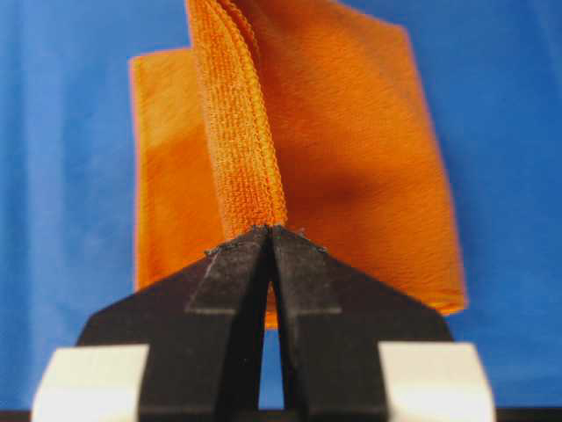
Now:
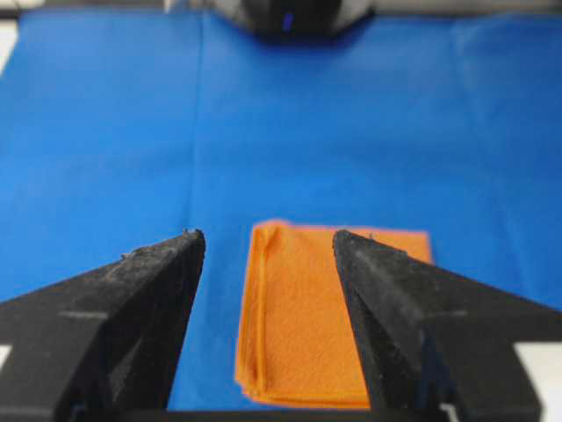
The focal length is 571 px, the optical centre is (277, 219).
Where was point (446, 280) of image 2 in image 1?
on the gripper
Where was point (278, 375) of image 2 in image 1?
hidden
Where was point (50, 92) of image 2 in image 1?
out of view
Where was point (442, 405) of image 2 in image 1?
on the gripper
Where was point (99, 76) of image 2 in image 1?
out of view
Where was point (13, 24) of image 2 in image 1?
out of view
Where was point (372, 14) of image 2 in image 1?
out of view
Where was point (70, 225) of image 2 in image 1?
out of view
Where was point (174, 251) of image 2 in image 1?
on the gripper
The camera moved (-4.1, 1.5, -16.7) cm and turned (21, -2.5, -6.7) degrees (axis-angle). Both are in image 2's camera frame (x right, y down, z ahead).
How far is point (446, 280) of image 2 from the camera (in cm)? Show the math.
In image 1: it moves with the camera, so can't triangulate
Depth ≈ 10.5 cm
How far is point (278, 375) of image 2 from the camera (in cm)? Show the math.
In image 1: hidden, so can't triangulate
Depth ≈ 40.7 cm
